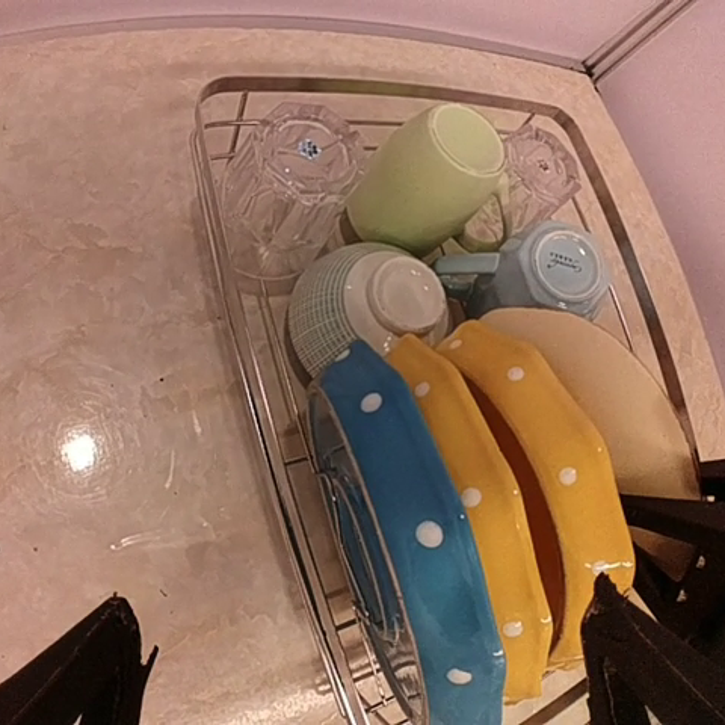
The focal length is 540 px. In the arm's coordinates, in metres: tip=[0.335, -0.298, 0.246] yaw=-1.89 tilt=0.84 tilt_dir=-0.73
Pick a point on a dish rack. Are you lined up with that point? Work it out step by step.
Dish rack: at (228, 109)
Going straight down, the gripper lands at: (203, 554)
Gap right in the image ~ -0.016 m (as if seen from straight overhead; perspective puts the point's pixel right of the landing spot)
Gap up in the image ~ 0.239 m
Image right, in the arm's axes = (cos(yaw), sin(yaw)) = (cos(-1.89), sin(-1.89)) = (-0.314, -0.949)
Image up, in the arm's axes = (-sin(yaw), cos(yaw)) = (0.949, -0.314)
Move = gap right * image right + gap up * image up = -0.016 * (-0.314, -0.949) + 0.239 * (0.949, -0.314) = (0.232, -0.060) m
Goal = tip + move = (0.335, -0.298) + (0.232, -0.060) = (0.567, -0.358) m
Distance to move = sqrt(0.232**2 + (-0.060)**2) = 0.240 m
Lined up (within 0.02 m)? 0.240 >= 0.02, so no
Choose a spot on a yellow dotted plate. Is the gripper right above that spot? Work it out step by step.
Yellow dotted plate: at (481, 475)
Going straight down, the gripper lands at: (203, 554)
Gap right in the image ~ 0.067 m
Gap up in the image ~ 0.035 m
Image right, in the arm's axes = (cos(yaw), sin(yaw)) = (cos(-1.89), sin(-1.89)) = (-0.314, -0.949)
Image up, in the arm's axes = (-sin(yaw), cos(yaw)) = (0.949, -0.314)
Move = gap right * image right + gap up * image up = 0.067 * (-0.314, -0.949) + 0.035 * (0.949, -0.314) = (0.012, -0.075) m
Goal = tip + move = (0.335, -0.298) + (0.012, -0.075) = (0.347, -0.373) m
Distance to move = sqrt(0.012**2 + (-0.075)**2) = 0.076 m
Lined up (within 0.02 m)? 0.076 >= 0.02, so no
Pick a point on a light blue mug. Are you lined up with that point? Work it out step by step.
Light blue mug: at (552, 265)
Going straight down, the gripper lands at: (203, 554)
Gap right in the image ~ 0.176 m
Gap up in the image ~ 0.162 m
Image right, in the arm's axes = (cos(yaw), sin(yaw)) = (cos(-1.89), sin(-1.89)) = (-0.314, -0.949)
Image up, in the arm's axes = (-sin(yaw), cos(yaw)) = (0.949, -0.314)
Move = gap right * image right + gap up * image up = 0.176 * (-0.314, -0.949) + 0.162 * (0.949, -0.314) = (0.098, -0.218) m
Goal = tip + move = (0.335, -0.298) + (0.098, -0.218) = (0.433, -0.516) m
Distance to move = sqrt(0.098**2 + (-0.218)**2) = 0.239 m
Lined up (within 0.02 m)? 0.239 >= 0.02, so no
